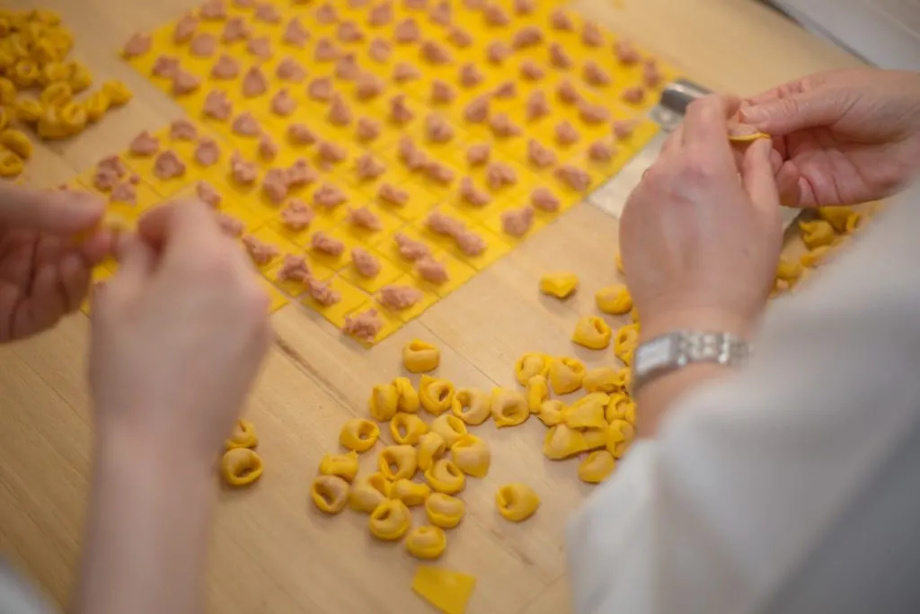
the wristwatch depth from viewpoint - 65.4cm
